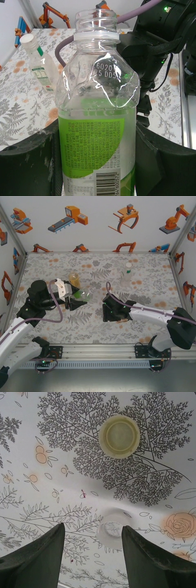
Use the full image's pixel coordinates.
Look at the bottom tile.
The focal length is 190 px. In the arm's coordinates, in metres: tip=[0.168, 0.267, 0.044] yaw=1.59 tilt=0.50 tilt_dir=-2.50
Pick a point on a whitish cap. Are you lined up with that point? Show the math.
Whitish cap: at (110, 528)
Going straight down, the gripper lands at: (103, 509)
Offset right in the picture ≈ 0.007 m
Offset up in the picture ≈ -0.021 m
Picture right, in the arm's axes = (cos(yaw), sin(yaw)) = (cos(1.59), sin(1.59)) = (-0.019, 1.000)
Picture up, in the arm's axes = (-sin(yaw), cos(yaw)) = (-1.000, -0.019)
Move = offset right × picture right + offset up × picture up = 0.007 × (-0.019, 1.000) + (-0.021) × (-1.000, -0.019) = (0.021, 0.007) m
Target = tip + move = (0.168, 0.267) + (0.021, 0.007) = (0.189, 0.274) m
Length of the move = √(0.021² + 0.007²) = 0.022 m
Lined up (within 0.02 m)? 0.022 ≥ 0.02, so no
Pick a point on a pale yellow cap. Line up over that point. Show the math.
Pale yellow cap: at (119, 436)
Going straight down, the gripper lands at: (103, 509)
Offset right in the picture ≈ 0.011 m
Offset up in the picture ≈ 0.067 m
Picture right, in the arm's axes = (cos(yaw), sin(yaw)) = (cos(1.59), sin(1.59)) = (-0.019, 1.000)
Picture up, in the arm's axes = (-sin(yaw), cos(yaw)) = (-1.000, -0.019)
Move = offset right × picture right + offset up × picture up = 0.011 × (-0.019, 1.000) + 0.067 × (-1.000, -0.019) = (-0.067, 0.010) m
Target = tip + move = (0.168, 0.267) + (-0.067, 0.010) = (0.101, 0.277) m
Length of the move = √((-0.067)² + 0.010²) = 0.068 m
Already lined up (within 0.02 m)? 0.068 ≥ 0.02, so no
